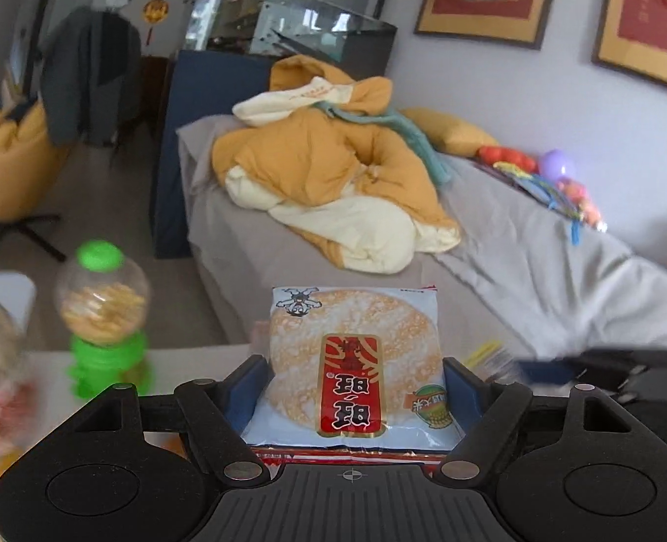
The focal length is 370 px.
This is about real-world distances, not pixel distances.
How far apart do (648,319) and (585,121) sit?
0.665 m

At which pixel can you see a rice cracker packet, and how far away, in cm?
(350,343), 13.2 cm

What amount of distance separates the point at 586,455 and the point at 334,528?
5.1 cm

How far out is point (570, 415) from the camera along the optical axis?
6.9 cm

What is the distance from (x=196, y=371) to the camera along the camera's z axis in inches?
14.31

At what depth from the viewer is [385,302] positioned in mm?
144

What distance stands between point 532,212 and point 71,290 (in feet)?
3.270

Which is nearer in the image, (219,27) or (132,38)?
(132,38)

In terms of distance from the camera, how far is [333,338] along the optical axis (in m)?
0.134

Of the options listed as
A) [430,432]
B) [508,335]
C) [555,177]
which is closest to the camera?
[430,432]

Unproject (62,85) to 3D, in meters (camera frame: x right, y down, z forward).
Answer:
(-0.853, -0.575, 0.807)

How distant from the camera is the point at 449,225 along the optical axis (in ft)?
3.358

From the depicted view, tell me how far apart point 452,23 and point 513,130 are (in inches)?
23.50

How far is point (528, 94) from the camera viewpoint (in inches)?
41.81

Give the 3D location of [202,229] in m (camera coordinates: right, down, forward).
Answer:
(-0.444, -0.140, 1.187)

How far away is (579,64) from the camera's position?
34.48 inches

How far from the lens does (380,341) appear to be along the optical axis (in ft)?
0.432

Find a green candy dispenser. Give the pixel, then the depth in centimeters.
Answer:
(103, 328), 25.9 centimeters

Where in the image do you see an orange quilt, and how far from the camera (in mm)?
[329, 180], 933 mm

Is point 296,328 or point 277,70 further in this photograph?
point 277,70
